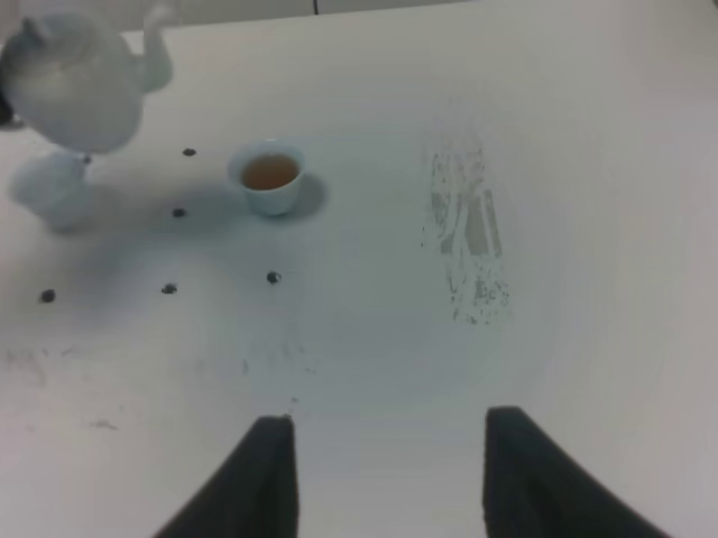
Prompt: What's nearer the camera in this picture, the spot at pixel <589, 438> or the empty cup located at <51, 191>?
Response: Between the spot at pixel <589, 438> and the empty cup located at <51, 191>, the one that comes first in depth is the spot at pixel <589, 438>.

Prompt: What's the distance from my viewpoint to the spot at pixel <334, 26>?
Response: Measured from the camera, the spot at pixel <334, 26> is 68.3 centimetres away.

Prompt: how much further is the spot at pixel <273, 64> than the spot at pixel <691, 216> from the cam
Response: Along the optical axis, the spot at pixel <273, 64> is offset behind the spot at pixel <691, 216> by 17.4 centimetres.

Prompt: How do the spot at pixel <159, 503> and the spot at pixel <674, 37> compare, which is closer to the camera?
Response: Comparing how far the spot at pixel <159, 503> and the spot at pixel <674, 37> are from the camera, the nearer is the spot at pixel <159, 503>.

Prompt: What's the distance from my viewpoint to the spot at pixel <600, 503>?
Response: The depth of the spot at pixel <600, 503> is 8.5 centimetres.

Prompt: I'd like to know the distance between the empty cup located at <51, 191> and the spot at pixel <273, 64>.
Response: Taking depth into account, the empty cup located at <51, 191> and the spot at pixel <273, 64> are 24.9 centimetres apart.

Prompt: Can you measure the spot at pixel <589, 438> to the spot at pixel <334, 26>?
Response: distance from the spot at pixel <589, 438> to the spot at pixel <334, 26> is roughly 48.4 centimetres

